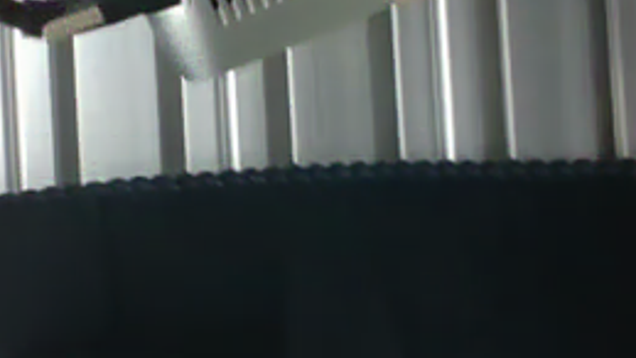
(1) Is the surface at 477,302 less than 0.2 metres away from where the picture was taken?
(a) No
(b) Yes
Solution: a
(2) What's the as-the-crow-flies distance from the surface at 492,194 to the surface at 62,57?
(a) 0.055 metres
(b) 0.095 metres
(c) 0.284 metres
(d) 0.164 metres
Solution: d
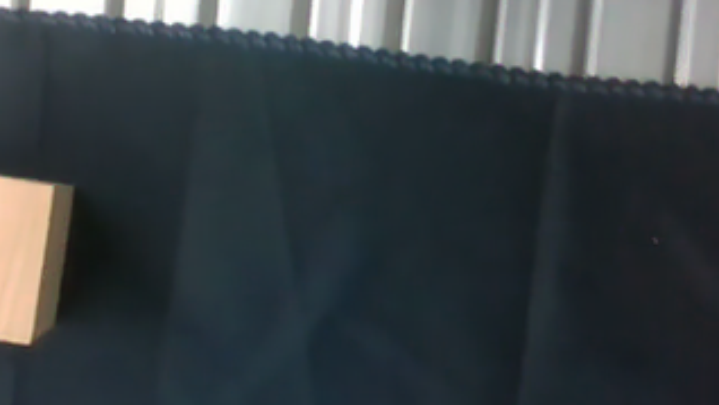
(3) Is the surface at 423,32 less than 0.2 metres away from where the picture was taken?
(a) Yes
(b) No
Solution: b
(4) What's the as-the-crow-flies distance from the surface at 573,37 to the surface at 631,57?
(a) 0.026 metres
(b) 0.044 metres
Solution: a
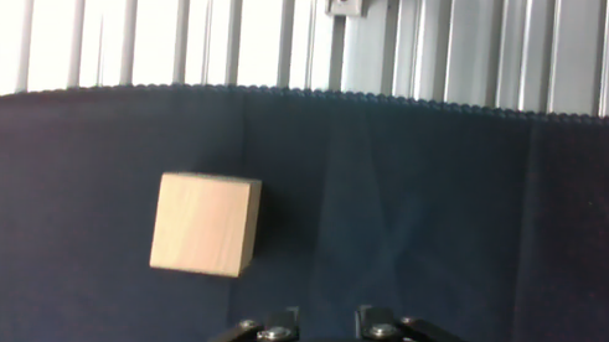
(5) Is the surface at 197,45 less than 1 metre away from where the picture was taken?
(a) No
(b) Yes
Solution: b
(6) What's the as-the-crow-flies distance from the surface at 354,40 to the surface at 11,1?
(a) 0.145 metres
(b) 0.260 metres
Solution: b
